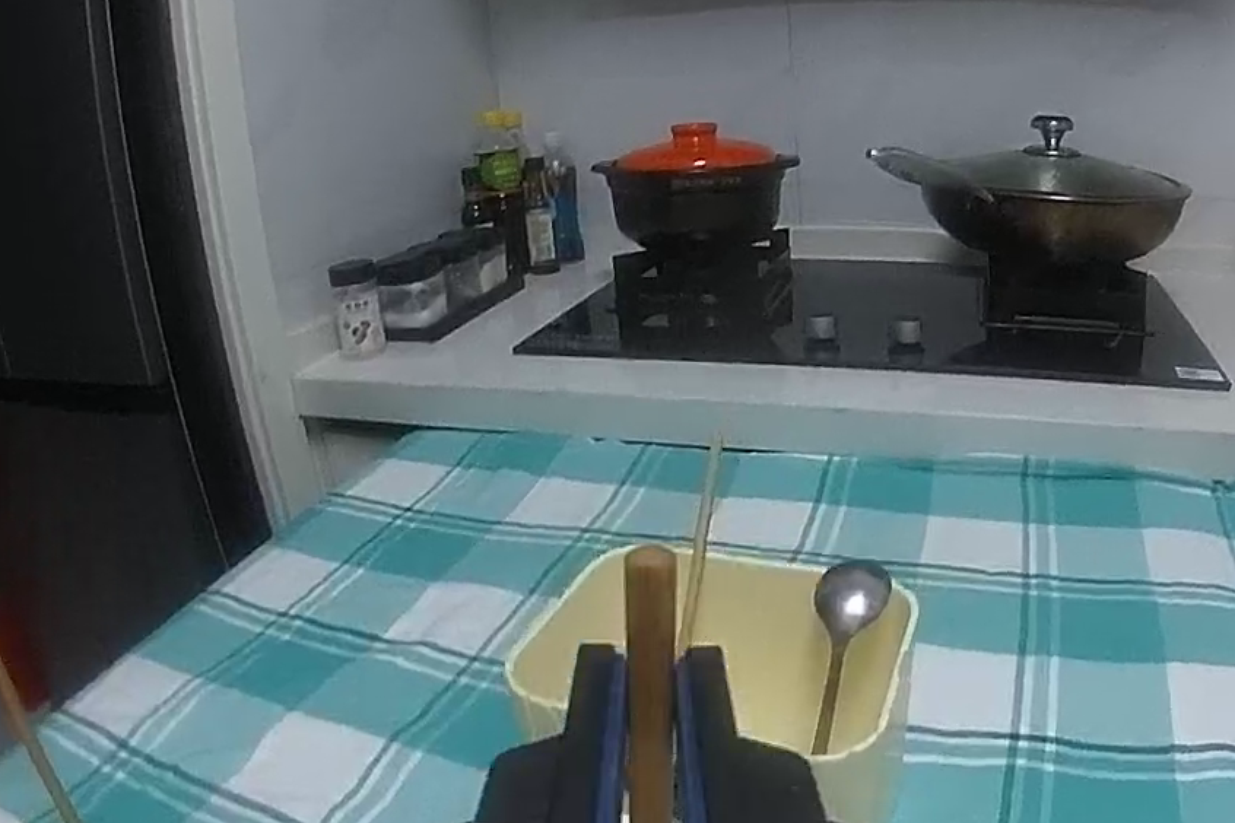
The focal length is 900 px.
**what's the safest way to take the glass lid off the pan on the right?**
lift it by the knob on top and tilt it away from you, using a cloth if it's hot.

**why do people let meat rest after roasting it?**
resting lets the juices settle back into the meat so less runs out when you cut it.

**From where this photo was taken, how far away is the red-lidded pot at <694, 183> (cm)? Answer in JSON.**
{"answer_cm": 97.4}

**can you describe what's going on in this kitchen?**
a gripper is holding a wooden handle over a pale yellow tub on a teal and white checked cloth, with a metal spoon also in the tub. behind it, a pot with an orange-red lid and a pan with a glass lid sit on a black gas hob. bottles and seasoning jars are lined up on the counter to the left.

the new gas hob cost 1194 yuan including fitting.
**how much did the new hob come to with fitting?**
it came to 1194 yuan.

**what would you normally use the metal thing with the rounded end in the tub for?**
stirring, scooping or eating food

